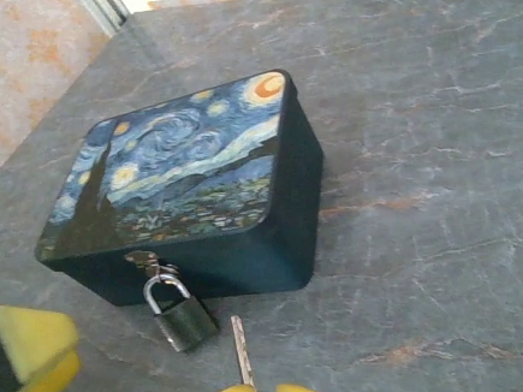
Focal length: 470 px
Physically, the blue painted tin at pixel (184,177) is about 18.9 cm in length.
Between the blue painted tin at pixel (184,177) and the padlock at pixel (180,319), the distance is 8.9 cm.
